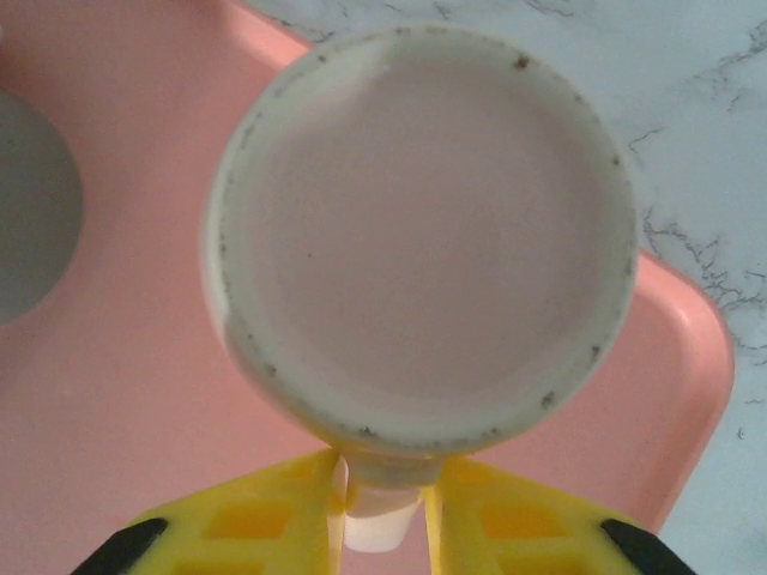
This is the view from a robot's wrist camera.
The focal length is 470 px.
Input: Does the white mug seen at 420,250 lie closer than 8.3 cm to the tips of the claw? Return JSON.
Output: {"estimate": true}
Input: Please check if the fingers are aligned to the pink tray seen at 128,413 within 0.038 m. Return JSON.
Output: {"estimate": false}
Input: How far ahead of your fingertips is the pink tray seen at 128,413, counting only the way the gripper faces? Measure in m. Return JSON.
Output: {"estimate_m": 0.051}
